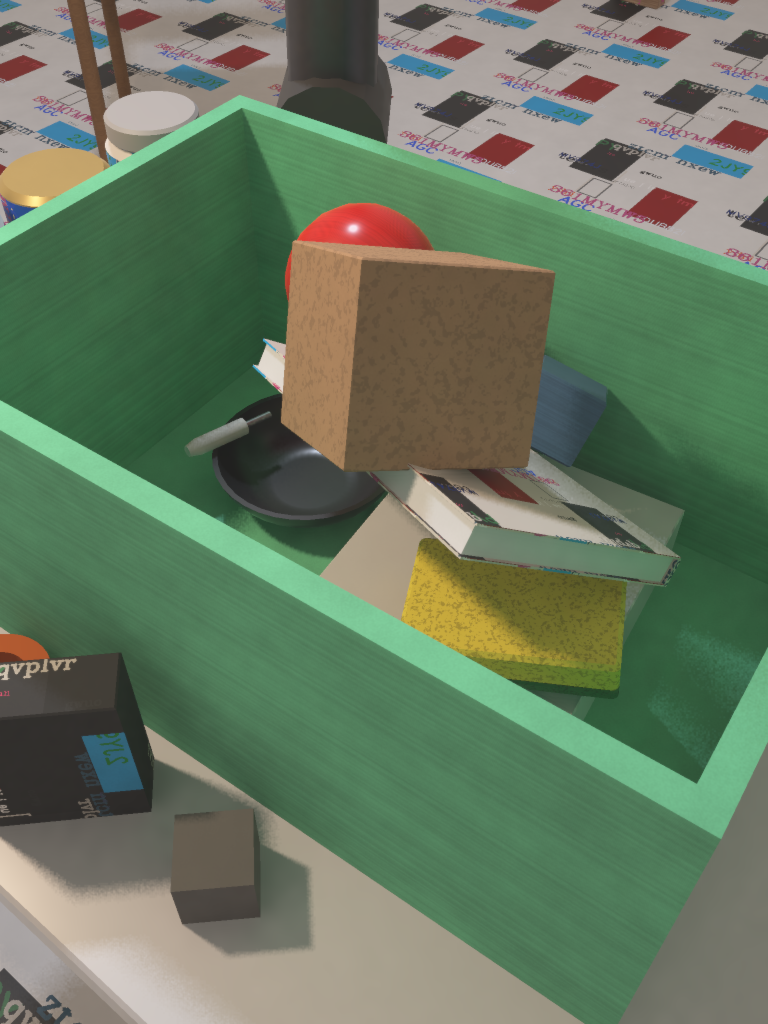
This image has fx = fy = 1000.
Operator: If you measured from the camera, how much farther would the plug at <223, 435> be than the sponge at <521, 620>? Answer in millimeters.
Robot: ~131 mm
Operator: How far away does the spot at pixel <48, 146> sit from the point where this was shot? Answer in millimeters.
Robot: ~2135 mm
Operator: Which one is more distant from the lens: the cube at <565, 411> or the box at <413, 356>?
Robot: the cube
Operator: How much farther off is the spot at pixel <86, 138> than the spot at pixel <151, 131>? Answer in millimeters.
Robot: ~1559 mm
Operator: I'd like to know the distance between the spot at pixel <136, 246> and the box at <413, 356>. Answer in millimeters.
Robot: ~225 mm
